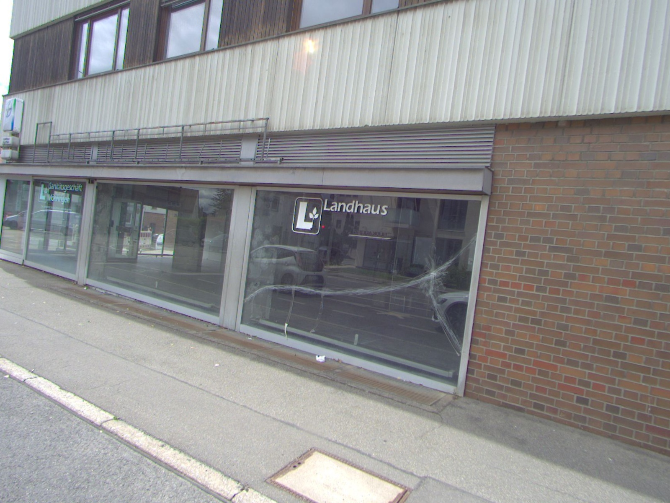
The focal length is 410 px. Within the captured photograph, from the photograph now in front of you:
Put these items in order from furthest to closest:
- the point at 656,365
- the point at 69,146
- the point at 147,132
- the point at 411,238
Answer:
the point at 411,238, the point at 69,146, the point at 147,132, the point at 656,365

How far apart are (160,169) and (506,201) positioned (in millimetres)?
5868

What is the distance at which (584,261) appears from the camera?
404 centimetres

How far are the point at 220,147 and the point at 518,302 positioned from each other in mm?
5254

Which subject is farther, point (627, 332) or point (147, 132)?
point (147, 132)

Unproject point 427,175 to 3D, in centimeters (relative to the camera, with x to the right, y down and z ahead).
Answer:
(105, -82, 466)

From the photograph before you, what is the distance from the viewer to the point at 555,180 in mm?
4257

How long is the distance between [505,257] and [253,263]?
12.8 ft

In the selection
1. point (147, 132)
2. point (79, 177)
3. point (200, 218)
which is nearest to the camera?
point (147, 132)

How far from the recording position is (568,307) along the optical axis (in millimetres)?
4104

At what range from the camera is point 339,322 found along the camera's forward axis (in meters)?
8.09

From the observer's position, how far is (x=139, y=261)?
15.7 metres

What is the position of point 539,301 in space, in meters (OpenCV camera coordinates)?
(2.15, 0.51, 4.27)

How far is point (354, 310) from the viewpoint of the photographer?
9.83 metres

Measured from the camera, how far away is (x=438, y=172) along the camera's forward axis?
459 centimetres

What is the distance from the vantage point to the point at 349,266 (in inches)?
752

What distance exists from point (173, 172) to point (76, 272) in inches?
168

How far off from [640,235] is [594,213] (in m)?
0.43

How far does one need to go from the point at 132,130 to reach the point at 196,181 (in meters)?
2.46

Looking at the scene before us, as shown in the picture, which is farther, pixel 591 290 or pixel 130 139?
pixel 130 139

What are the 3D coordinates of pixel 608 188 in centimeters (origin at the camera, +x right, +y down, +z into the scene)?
(266, -59, 398)

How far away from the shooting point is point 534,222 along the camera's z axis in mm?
4334

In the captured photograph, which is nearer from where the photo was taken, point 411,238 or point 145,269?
point 411,238
